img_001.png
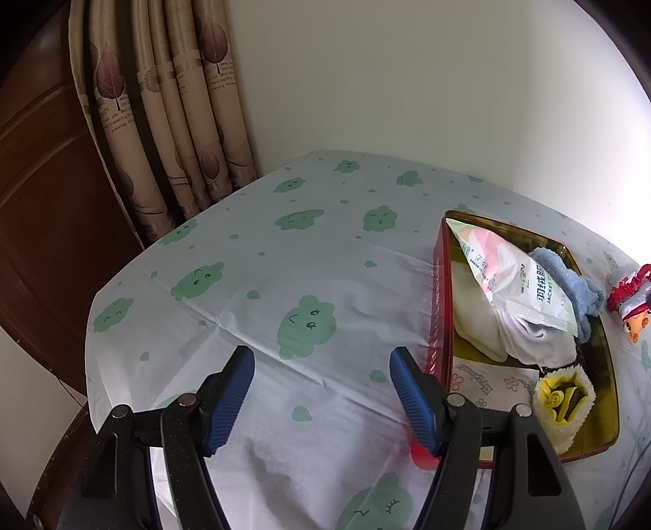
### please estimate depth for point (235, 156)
Somewhere near 25.4 in.

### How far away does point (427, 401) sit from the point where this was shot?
Maybe 2.8 in.

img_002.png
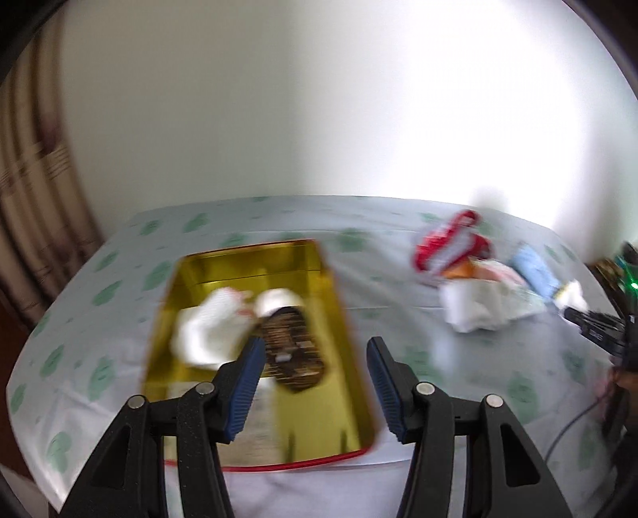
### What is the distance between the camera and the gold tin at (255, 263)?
The camera is 11.9 in from the gold tin at (255, 263).

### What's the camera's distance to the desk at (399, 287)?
11.7 in or so.

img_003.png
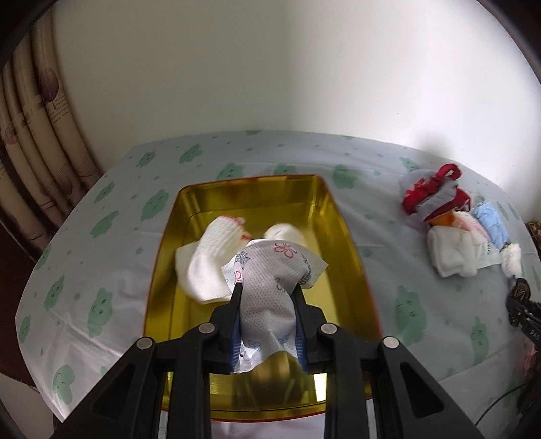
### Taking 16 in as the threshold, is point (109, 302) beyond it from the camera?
No

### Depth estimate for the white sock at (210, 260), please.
Somewhere near 6.9 in.

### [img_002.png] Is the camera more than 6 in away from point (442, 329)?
Yes

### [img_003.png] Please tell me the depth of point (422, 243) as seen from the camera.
Depth: 8.8 in.

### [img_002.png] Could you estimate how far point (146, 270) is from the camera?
Roughly 13.2 in.

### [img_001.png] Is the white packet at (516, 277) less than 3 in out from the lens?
No

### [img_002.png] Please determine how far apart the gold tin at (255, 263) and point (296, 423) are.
7.7 in

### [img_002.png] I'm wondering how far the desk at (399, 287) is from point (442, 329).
~3.1 in

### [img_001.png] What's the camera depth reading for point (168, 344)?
Depth: 7.4 in.

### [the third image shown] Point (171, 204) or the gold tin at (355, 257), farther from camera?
Looks like point (171, 204).

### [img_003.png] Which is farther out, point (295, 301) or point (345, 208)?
Point (345, 208) is further.

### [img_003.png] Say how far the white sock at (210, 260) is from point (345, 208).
It comes to 7.6 in.

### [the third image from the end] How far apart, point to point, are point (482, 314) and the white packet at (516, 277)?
1.8 in or so.

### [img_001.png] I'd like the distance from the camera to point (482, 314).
That's 6.1 in.

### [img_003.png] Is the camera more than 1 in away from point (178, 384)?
Yes

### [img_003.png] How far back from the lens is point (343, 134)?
16.0 in, roughly.

